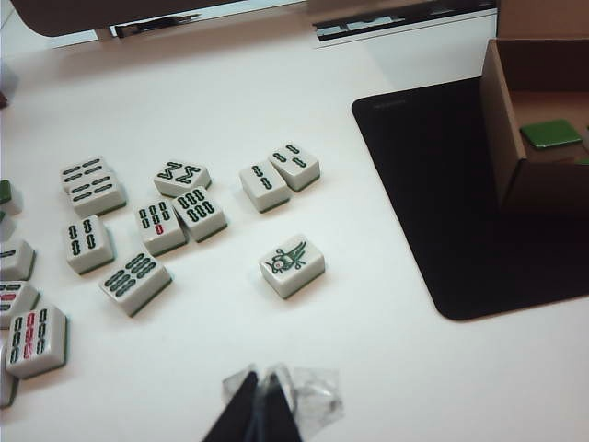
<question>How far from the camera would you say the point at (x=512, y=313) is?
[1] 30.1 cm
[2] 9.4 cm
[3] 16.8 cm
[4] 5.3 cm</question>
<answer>1</answer>
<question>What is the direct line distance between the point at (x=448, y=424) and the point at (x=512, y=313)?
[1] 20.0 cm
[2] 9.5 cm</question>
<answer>2</answer>
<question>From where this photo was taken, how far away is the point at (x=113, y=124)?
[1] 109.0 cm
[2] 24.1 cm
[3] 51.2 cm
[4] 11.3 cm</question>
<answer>3</answer>
